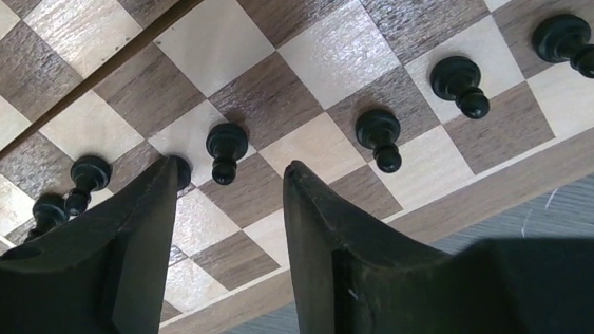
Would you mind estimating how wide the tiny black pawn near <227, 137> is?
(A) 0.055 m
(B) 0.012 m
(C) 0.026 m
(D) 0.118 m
(B) 0.012 m
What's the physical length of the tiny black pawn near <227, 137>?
0.022 m
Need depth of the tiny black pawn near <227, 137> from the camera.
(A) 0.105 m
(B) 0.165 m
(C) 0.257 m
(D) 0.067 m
(B) 0.165 m
